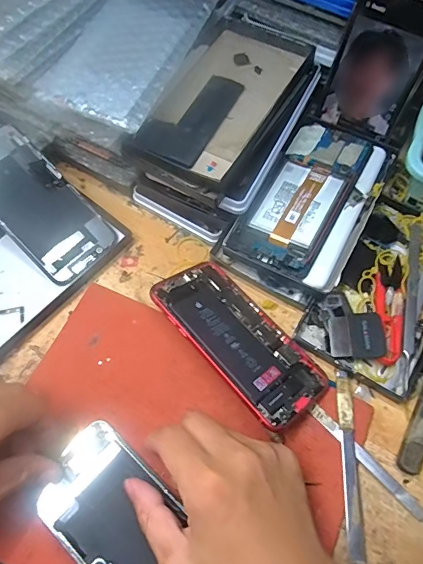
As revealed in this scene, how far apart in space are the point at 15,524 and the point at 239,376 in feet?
0.603

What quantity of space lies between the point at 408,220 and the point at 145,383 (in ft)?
0.917

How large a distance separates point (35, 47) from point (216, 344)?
0.920ft

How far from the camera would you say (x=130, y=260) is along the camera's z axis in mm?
393

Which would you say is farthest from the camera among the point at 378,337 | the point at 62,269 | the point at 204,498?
the point at 62,269

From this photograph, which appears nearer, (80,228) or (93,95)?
(93,95)

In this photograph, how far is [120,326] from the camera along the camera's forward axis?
1.177 ft

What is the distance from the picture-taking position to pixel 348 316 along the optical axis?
0.360 m

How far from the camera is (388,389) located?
13.22 inches

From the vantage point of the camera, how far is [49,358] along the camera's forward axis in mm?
348

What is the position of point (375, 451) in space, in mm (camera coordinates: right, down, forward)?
(123, 128, 323)

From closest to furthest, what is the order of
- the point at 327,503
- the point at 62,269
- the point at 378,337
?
1. the point at 327,503
2. the point at 378,337
3. the point at 62,269

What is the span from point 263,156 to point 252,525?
276 mm

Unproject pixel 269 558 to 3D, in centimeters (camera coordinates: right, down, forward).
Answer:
(3.1, 14.6, 22.6)

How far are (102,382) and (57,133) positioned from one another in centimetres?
23.3

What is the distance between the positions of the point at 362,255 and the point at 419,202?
71mm

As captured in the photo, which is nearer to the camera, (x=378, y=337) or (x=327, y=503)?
(x=327, y=503)

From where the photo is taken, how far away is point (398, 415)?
33.5cm

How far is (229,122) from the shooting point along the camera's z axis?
363 mm

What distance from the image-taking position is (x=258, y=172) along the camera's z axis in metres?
0.365

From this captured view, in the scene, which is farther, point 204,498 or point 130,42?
point 130,42

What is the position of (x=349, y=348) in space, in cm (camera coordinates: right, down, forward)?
(11.0, 5.3, 34.2)

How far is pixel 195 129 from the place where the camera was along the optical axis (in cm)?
35.6
